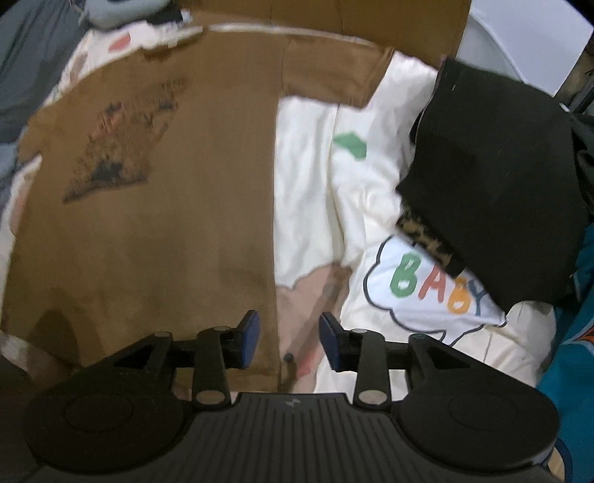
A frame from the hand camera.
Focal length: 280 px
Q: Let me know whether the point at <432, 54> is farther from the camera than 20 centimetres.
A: yes
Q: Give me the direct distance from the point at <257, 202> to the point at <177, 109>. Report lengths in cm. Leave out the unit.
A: 24.1
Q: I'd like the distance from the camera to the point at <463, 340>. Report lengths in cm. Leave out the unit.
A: 25.5
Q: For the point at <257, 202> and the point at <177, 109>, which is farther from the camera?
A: point at <177, 109>
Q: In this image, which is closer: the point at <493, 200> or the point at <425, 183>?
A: point at <493, 200>
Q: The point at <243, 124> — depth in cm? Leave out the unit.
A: 35.7
